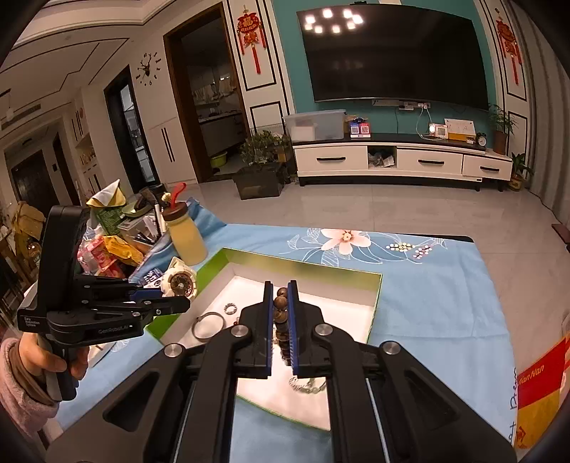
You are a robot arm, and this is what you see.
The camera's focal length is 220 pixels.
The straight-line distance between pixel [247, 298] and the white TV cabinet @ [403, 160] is 5.4 feet.
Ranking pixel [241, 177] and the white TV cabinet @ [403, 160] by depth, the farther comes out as pixel [241, 177].
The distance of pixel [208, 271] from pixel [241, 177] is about 5.1 feet.
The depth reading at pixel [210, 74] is 10.8 feet.
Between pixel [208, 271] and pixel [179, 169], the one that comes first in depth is pixel [208, 271].
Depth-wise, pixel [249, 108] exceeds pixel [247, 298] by 5.1 feet.
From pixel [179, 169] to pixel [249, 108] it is 4.5 feet.
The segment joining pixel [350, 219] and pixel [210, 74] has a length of 13.0 feet.
